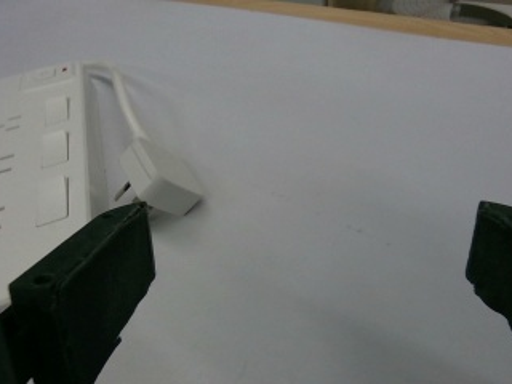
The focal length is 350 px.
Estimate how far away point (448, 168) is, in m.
0.20
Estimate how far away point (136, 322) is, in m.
0.15
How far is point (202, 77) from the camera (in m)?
0.29
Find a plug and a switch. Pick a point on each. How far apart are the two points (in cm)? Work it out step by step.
Plug: at (164, 183), depth ≈ 16.2 cm
Switch: at (52, 188), depth ≈ 17.3 cm
Difference across the image ≈ 6.0 cm
Depth difference = 17.3 - 16.2 = 1.1 cm
Total distance = sqrt(difference across the image^2 + depth difference^2) = sqrt(6.0^2 + 1.1^2) = 6.1 cm
